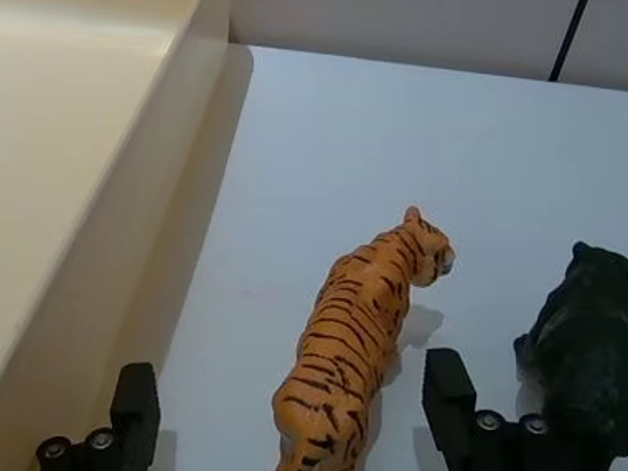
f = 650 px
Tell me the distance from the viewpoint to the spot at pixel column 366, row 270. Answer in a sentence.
It's roughly 186 millimetres from the lens.
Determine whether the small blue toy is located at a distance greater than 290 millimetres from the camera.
I don't see the small blue toy anywhere in the frame.
